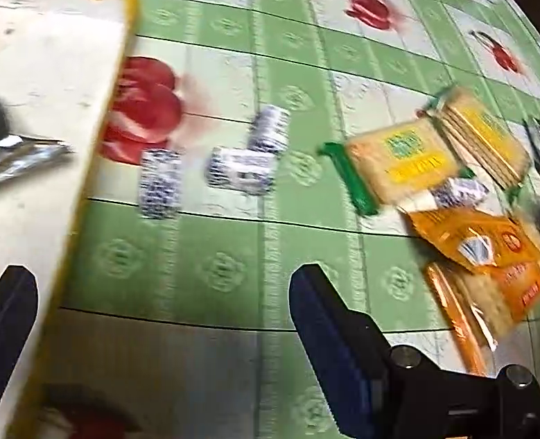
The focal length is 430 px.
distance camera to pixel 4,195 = 0.182 meters
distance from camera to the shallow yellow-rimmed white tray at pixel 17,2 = 0.237 meters
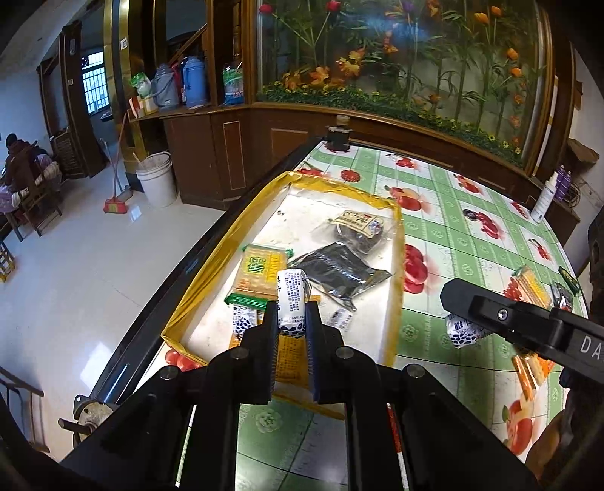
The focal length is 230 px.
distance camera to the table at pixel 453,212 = 0.384 meters
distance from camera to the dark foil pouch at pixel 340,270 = 0.244 meters
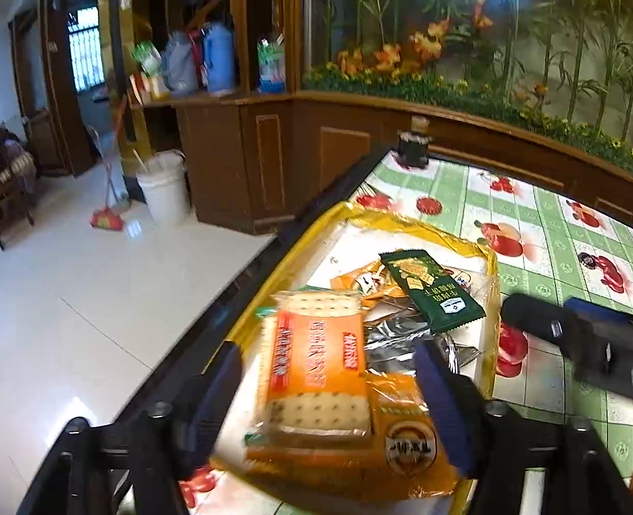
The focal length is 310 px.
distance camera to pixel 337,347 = 0.177 meters
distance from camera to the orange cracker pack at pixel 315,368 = 0.167 meters
